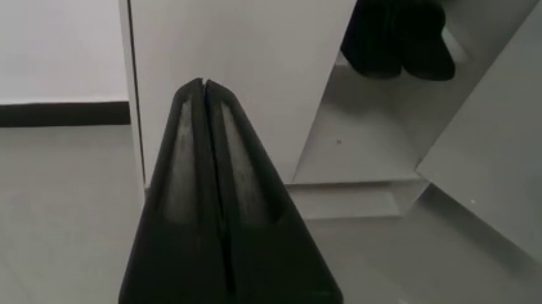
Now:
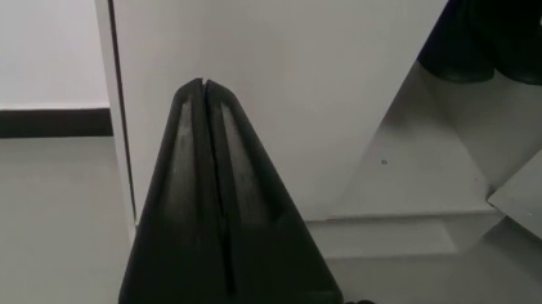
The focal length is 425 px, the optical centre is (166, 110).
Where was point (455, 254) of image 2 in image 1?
[397, 214]
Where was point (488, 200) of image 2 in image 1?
[416, 170]
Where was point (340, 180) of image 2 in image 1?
[296, 150]
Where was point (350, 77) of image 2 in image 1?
[294, 75]
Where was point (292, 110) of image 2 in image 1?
[257, 97]
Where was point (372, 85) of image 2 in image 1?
[310, 80]
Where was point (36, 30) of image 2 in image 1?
[67, 38]
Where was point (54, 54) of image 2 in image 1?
[80, 58]
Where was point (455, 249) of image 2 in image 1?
[398, 212]
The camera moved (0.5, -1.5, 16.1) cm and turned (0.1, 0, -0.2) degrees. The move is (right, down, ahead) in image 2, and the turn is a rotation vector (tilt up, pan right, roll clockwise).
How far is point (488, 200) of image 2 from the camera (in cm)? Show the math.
In image 1: (416, 170)
Lens distortion: too large to triangulate
Estimated depth: about 50.4 cm
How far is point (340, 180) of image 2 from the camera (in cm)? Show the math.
In image 1: (296, 150)
Lens distortion: small
With the camera's turn undone = (296, 150) rotated by (-0.1, 0, 0.2) degrees = (296, 151)
Parallax in x = 296 - 340 = -44 px
Pixels from centre = 296 - 166 = 130 px
Depth = (focal length * move right - pixels from centre * move ahead) / parallax = (425 * 0.5 - 130 * 16.1) / (-44) = (212.5 - 2093) / (-44) = -1880.5 / (-44) = 42.7 cm
